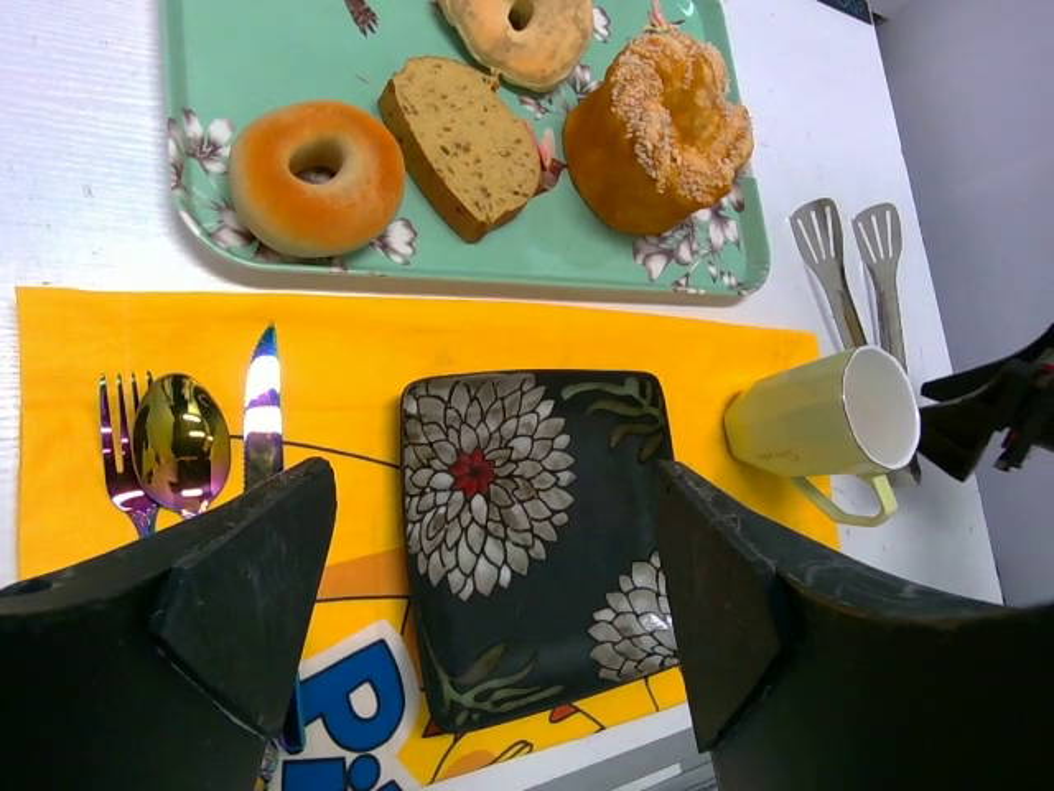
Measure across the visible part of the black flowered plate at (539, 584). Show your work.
Actual size ~ 19.2 cm
Edges: (533, 373), (547, 707)
Apparent size = sqrt((547 - 533)**2 + (707 - 373)**2) = 334 px
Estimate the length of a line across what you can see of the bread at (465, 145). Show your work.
Actual size ~ 11.2 cm
Edges: (410, 60), (513, 217)
Apparent size = sqrt((513 - 410)**2 + (217 - 60)**2) = 188 px
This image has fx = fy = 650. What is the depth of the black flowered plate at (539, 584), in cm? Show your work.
Distance = focal length * actual size / apparent size = 650 * 19.2 / 334 = 37.4 cm
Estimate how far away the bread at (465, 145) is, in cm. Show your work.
Distance = focal length * actual size / apparent size = 650 * 11.2 / 188 = 38.7 cm
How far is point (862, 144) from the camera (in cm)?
68.1
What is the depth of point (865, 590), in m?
0.075
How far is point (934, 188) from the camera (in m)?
0.748
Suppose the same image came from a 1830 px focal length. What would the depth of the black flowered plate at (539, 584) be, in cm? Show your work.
Distance = focal length * actual size / apparent size = 1830 * 19.2 / 334 = 105.2 cm
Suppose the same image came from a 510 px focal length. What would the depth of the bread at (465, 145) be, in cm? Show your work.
Distance = focal length * actual size / apparent size = 510 * 11.2 / 188 = 30.4 cm
